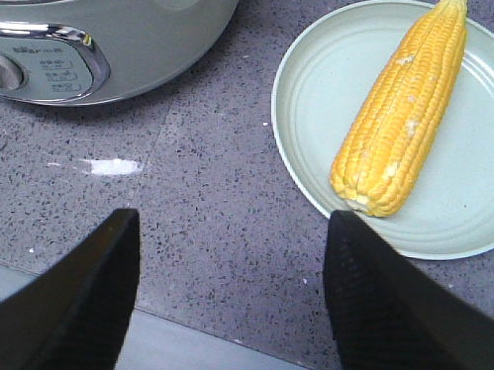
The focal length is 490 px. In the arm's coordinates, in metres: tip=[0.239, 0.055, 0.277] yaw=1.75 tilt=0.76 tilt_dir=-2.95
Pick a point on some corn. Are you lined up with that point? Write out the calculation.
Corn: at (378, 162)
Spot straight below the gripper: (233, 293)
Gap right in the picture ≈ 0.090 m
Gap up in the picture ≈ 0.077 m
Picture right, in the arm's axes = (cos(yaw), sin(yaw)) = (cos(1.75), sin(1.75)) = (-0.178, 0.984)
Picture up, in the arm's axes = (-sin(yaw), cos(yaw)) = (-0.984, -0.178)
Move = gap right · picture right + gap up · picture up = 0.090 · (-0.178, 0.984) + 0.077 · (-0.984, -0.178) = (-0.092, 0.075) m
Target = tip + move = (0.239, 0.055) + (-0.092, 0.075) = (0.147, 0.130) m
Length of the move = √((-0.092)² + 0.075²) = 0.119 m
Lined up (within 0.02 m)? 0.119 ≥ 0.02, so no
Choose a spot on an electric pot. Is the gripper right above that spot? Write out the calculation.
Electric pot: at (101, 39)
Spot straight below the gripper: (233, 293)
Gap right in the picture ≈ -0.078 m
Gap up in the picture ≈ 0.132 m
Picture right, in the arm's axes = (cos(yaw), sin(yaw)) = (cos(1.75), sin(1.75)) = (-0.178, 0.984)
Picture up, in the arm's axes = (-sin(yaw), cos(yaw)) = (-0.984, -0.178)
Move = gap right · picture right + gap up · picture up = -0.078 · (-0.178, 0.984) + 0.132 · (-0.984, -0.178) = (-0.116, -0.100) m
Target = tip + move = (0.239, 0.055) + (-0.116, -0.100) = (0.123, -0.045) m
Length of the move = √((-0.116)² + (-0.100)²) = 0.153 m
Lined up (within 0.02 m)? 0.153 ≥ 0.02, so no
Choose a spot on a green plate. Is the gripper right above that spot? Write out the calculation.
Green plate: at (484, 185)
Spot straight below the gripper: (233, 293)
Gap right in the picture ≈ 0.175 m
Gap up in the picture ≈ 0.074 m
Picture right, in the arm's axes = (cos(yaw), sin(yaw)) = (cos(1.75), sin(1.75)) = (-0.178, 0.984)
Picture up, in the arm's axes = (-sin(yaw), cos(yaw)) = (-0.984, -0.178)
Move = gap right · picture right + gap up · picture up = 0.175 · (-0.178, 0.984) + 0.074 · (-0.984, -0.178) = (-0.104, 0.159) m
Target = tip + move = (0.239, 0.055) + (-0.104, 0.159) = (0.135, 0.214) m
Length of the move = √((-0.104)² + 0.159²) = 0.190 m
Lined up (within 0.02 m)? 0.190 ≥ 0.02, so no
